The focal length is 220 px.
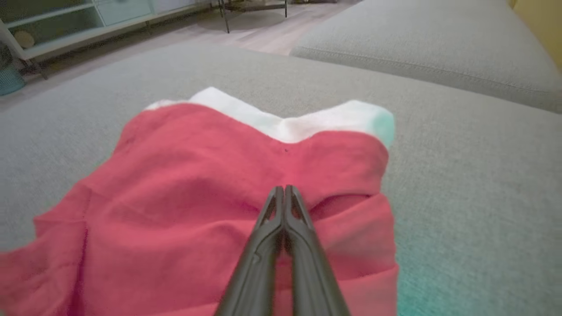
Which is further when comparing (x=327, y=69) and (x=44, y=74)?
(x=44, y=74)

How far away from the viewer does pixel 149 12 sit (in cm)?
174.9

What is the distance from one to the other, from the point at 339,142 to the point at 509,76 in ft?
1.562

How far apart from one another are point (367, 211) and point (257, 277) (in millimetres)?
51

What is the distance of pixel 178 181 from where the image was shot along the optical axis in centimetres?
9.7

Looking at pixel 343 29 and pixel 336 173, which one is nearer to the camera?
pixel 336 173

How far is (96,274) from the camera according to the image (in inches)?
3.29

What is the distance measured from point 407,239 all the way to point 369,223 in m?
0.047

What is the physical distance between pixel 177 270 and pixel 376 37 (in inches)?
21.69

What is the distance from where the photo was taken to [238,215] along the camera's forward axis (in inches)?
3.91

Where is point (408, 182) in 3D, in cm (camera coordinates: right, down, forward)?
(8.2, 0.5, 14.0)

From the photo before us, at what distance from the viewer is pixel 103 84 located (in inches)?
11.82

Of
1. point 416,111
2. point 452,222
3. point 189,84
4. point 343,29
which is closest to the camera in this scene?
point 452,222

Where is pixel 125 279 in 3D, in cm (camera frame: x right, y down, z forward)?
(-6.0, 4.0, 8.2)

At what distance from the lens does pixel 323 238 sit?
0.276 ft

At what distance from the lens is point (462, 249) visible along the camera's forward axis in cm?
10.9

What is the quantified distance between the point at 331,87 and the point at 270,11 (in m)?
2.731

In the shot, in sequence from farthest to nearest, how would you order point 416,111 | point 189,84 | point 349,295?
point 189,84
point 416,111
point 349,295

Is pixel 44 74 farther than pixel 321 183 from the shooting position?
Yes

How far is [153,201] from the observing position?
0.096 meters

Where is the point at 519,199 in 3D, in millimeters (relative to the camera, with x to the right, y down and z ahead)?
(145, 14, 126)

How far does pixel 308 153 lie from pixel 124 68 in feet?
1.304

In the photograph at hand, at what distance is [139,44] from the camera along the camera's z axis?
5.677 feet
